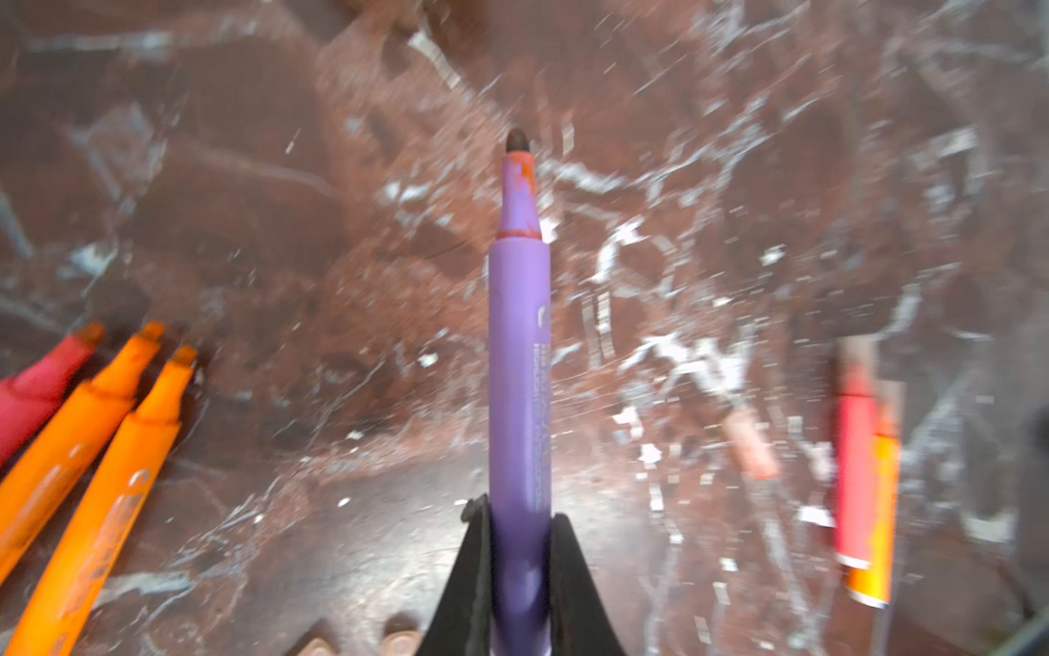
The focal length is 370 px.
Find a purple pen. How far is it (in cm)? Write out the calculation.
Position in the image: (519, 256)
Opposite edges: (490, 392), (550, 392)
Span in pixels = 550 − 490 = 60 px
True span ≈ 1.3 cm
Distance from the camera = focal length × true span / span in pixels = 370 × 1.3 / 60 = 8.0 cm
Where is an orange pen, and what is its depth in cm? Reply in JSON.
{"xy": [104, 536], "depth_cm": 12.3}
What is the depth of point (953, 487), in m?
0.28
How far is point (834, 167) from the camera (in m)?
0.26
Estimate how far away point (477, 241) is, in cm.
17.7
